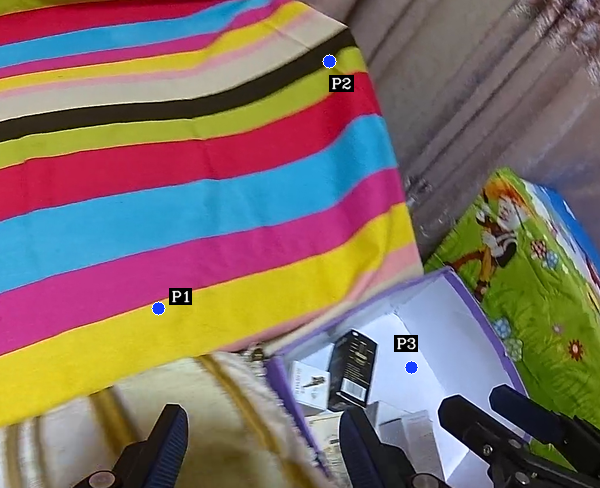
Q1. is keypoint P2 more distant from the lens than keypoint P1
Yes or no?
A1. yes

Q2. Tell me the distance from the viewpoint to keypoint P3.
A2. 43.3 cm

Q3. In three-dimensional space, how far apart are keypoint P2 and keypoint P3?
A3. 40.5 cm

